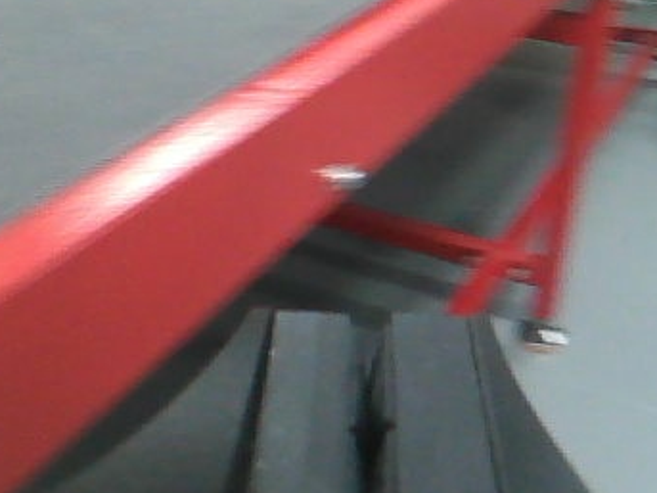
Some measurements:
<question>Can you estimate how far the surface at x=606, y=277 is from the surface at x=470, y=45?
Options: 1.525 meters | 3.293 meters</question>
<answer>1.525 meters</answer>
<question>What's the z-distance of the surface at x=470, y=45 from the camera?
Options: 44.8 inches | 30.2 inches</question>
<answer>30.2 inches</answer>
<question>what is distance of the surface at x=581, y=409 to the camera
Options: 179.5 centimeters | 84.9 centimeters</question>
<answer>179.5 centimeters</answer>
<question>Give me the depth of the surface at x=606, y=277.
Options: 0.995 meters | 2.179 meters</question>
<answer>2.179 meters</answer>
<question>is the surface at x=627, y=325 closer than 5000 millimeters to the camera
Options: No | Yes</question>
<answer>Yes</answer>
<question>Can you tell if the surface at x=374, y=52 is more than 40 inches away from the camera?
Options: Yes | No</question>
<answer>No</answer>
